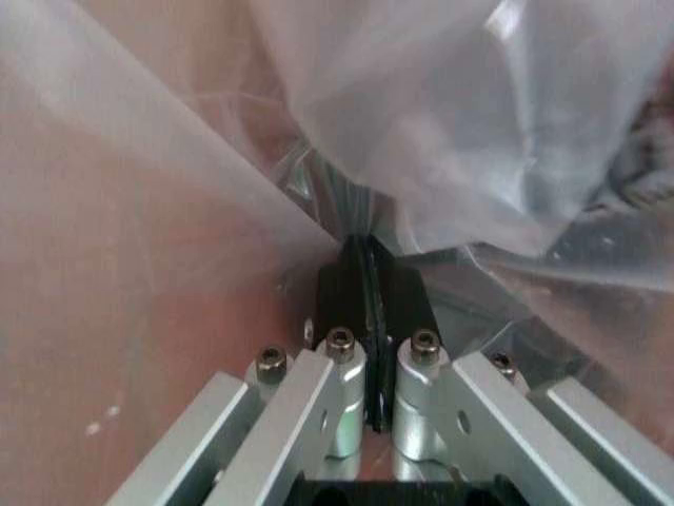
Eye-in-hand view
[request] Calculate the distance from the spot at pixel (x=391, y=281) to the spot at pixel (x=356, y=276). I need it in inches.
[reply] 0.5
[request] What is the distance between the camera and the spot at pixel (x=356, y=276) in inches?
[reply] 4.6
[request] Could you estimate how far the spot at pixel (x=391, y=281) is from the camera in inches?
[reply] 4.6
